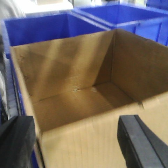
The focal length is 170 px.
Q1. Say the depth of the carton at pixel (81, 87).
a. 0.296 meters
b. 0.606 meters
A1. b

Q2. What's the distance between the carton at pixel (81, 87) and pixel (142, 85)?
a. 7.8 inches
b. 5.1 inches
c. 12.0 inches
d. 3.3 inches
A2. a

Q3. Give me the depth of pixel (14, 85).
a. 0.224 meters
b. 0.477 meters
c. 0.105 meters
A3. b

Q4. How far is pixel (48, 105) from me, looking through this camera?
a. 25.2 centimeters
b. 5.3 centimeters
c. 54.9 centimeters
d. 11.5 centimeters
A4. c

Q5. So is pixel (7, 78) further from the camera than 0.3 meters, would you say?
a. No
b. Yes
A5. b

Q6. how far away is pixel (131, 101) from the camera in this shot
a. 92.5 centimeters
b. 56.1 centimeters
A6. b

